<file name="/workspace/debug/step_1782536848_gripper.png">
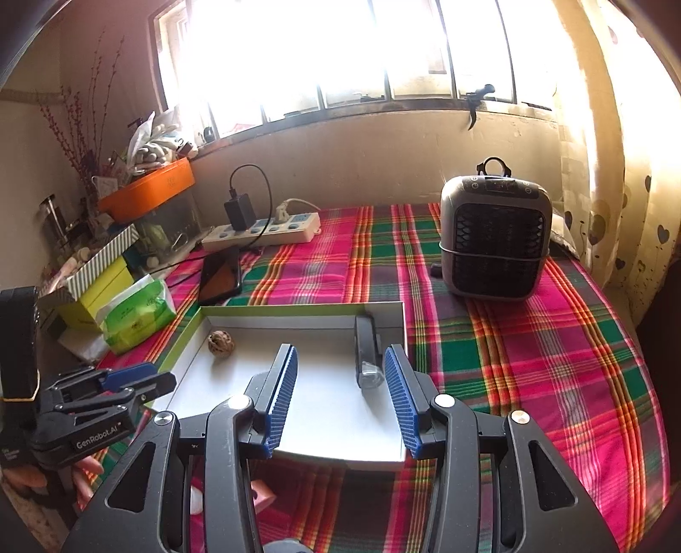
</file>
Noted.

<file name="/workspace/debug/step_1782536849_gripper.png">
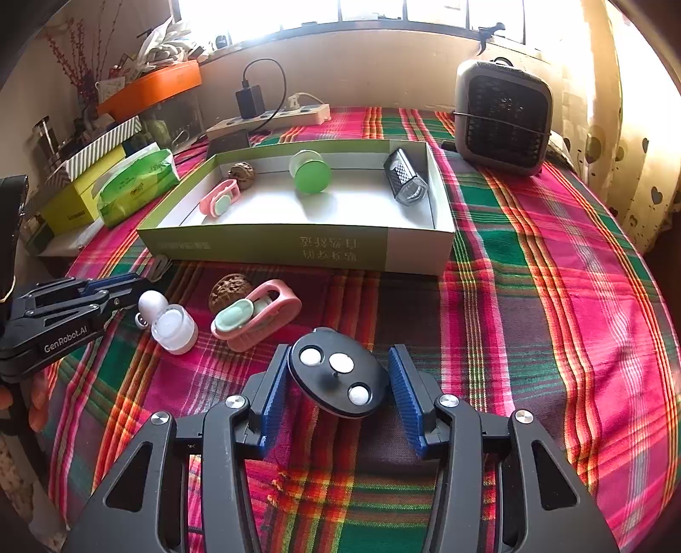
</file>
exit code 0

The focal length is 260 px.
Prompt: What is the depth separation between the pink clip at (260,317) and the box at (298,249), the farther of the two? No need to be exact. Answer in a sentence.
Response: The box at (298,249) sits deeper in the scene than the pink clip at (260,317), by 3 centimeters.

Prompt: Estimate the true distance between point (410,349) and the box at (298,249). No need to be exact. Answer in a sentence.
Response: Measured point to point, point (410,349) and the box at (298,249) are 9 centimeters apart.

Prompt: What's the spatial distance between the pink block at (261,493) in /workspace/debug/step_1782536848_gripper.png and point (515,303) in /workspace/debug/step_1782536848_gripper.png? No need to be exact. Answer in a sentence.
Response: Measured point to point, the pink block at (261,493) in /workspace/debug/step_1782536848_gripper.png and point (515,303) in /workspace/debug/step_1782536848_gripper.png are 31 centimeters apart.

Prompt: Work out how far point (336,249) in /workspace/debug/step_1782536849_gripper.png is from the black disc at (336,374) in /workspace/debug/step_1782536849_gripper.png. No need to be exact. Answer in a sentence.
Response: The straight-line distance between point (336,249) in /workspace/debug/step_1782536849_gripper.png and the black disc at (336,374) in /workspace/debug/step_1782536849_gripper.png is 8 centimeters.

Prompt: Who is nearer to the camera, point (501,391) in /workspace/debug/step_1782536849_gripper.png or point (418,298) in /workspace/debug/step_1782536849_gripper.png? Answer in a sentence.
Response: Between point (501,391) in /workspace/debug/step_1782536849_gripper.png and point (418,298) in /workspace/debug/step_1782536849_gripper.png, the lens is nearest to point (501,391) in /workspace/debug/step_1782536849_gripper.png.

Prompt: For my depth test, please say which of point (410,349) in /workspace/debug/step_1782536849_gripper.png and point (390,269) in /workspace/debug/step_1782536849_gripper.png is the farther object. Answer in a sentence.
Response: In terms of distance to the camera, between point (410,349) in /workspace/debug/step_1782536849_gripper.png and point (390,269) in /workspace/debug/step_1782536849_gripper.png the larger belongs to point (390,269) in /workspace/debug/step_1782536849_gripper.png.

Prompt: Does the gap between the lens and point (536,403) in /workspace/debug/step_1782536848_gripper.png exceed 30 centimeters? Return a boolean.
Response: False

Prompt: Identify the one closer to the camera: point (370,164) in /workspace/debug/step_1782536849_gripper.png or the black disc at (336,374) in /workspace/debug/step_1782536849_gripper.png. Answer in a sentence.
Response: Measured from the camera, the closer of point (370,164) in /workspace/debug/step_1782536849_gripper.png and the black disc at (336,374) in /workspace/debug/step_1782536849_gripper.png is the black disc at (336,374) in /workspace/debug/step_1782536849_gripper.png.

